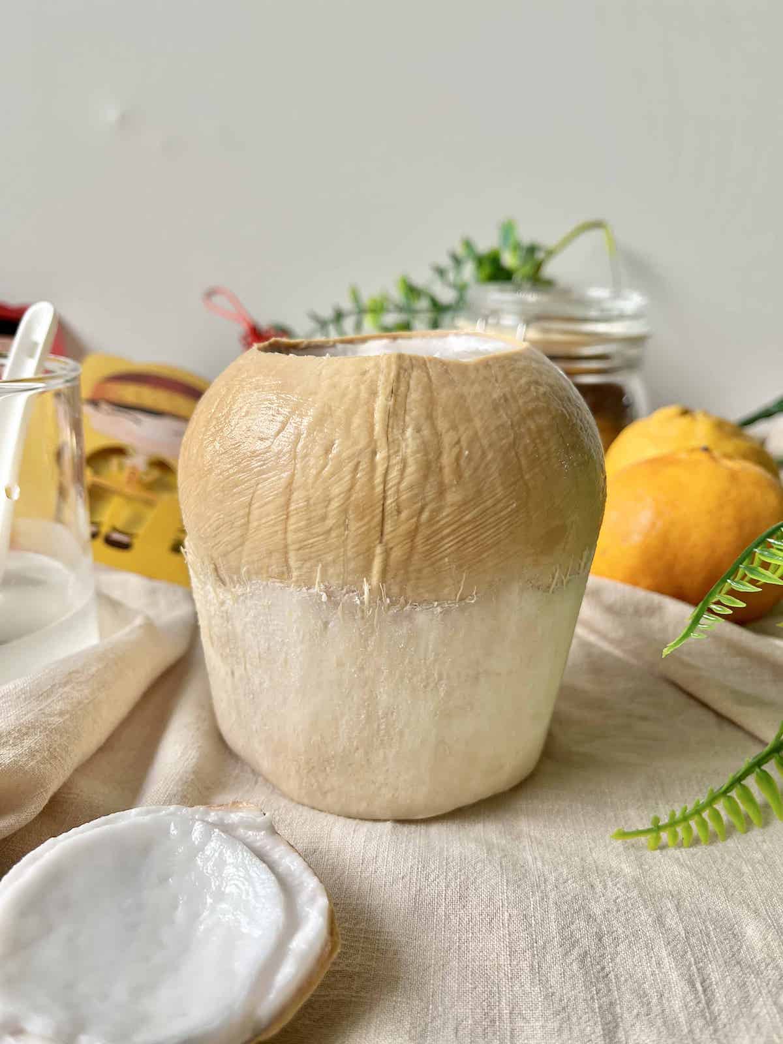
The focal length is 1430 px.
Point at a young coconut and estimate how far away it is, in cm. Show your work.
Position in the image: (389, 562)
Edges: (376, 817), (401, 337)
Span in the image = √((401 − 376)² + (817 − 337)²) = 481 px
Physical span ≈ 12.4 cm
Distance from the camera = focal length × physical span / span in the image = 1430 × 12.4 / 481 = 36.9 cm
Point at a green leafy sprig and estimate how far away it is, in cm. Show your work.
Position in the image: (452, 284)
Edges: (312, 334), (609, 228)
Span in the image = √((609 − 312)² + (334 − 228)²) = 315 px
Physical span ≈ 12.1 cm
Distance from the camera = focal length × physical span / span in the image = 1430 × 12.1 / 315 = 54.9 cm
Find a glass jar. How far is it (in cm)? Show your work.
Position in the image: (574, 339)
Edges: (478, 283), (645, 389)
Span in the image = √((645 − 478)² + (389 − 283)²) = 198 px
Physical span ≈ 7.2 cm
Distance from the camera = focal length × physical span / span in the image = 1430 × 7.2 / 198 = 52.0 cm
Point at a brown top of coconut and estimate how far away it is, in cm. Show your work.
Position in the image: (391, 466)
Edges: (182, 466), (601, 469)
Span in the image = √((601 − 182)² + (469 − 466)²) = 419 px
Physical span ≈ 10.6 cm
Distance from the camera = focal length × physical span / span in the image = 1430 × 10.6 / 419 = 36.2 cm
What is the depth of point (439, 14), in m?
0.53
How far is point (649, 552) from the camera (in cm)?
45.3
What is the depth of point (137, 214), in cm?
55.2
